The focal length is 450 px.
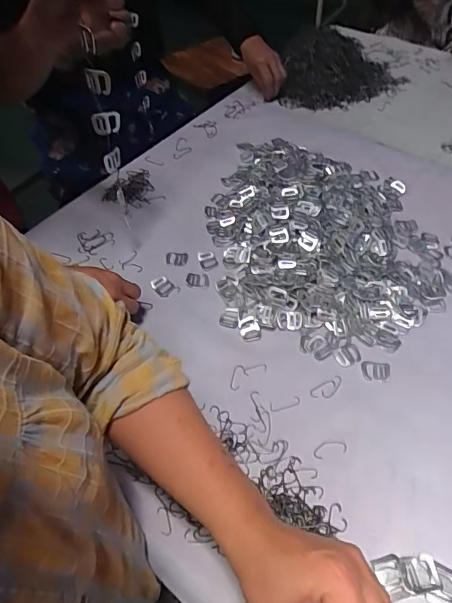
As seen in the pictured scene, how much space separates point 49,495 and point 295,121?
821mm

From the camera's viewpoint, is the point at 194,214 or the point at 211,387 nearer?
the point at 211,387

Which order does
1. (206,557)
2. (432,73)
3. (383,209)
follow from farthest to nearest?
(432,73) > (383,209) > (206,557)

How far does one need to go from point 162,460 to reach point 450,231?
1.876 feet

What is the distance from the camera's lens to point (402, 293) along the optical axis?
0.603 m

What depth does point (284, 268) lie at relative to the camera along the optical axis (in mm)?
612

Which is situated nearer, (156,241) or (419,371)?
(419,371)

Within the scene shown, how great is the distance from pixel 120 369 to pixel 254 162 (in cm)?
53.8

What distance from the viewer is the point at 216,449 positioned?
34.7 centimetres

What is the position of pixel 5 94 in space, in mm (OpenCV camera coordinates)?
(-316, -296, 637)

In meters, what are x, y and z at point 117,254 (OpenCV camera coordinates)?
(-0.166, -0.072, 0.678)

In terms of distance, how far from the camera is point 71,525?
0.874 ft

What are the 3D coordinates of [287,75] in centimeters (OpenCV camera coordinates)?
(12.6, -46.1, 91.1)

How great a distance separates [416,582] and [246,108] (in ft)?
2.779

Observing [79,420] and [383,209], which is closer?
[79,420]

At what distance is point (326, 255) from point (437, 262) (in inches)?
6.63

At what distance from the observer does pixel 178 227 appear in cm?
71.0

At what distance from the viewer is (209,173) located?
2.606 feet

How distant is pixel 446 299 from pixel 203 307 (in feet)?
1.082

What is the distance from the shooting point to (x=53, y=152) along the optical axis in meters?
0.965

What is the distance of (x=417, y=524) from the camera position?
17.16 inches

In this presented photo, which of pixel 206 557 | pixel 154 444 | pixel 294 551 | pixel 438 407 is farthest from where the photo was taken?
pixel 438 407

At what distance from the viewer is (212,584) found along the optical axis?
41.2 centimetres
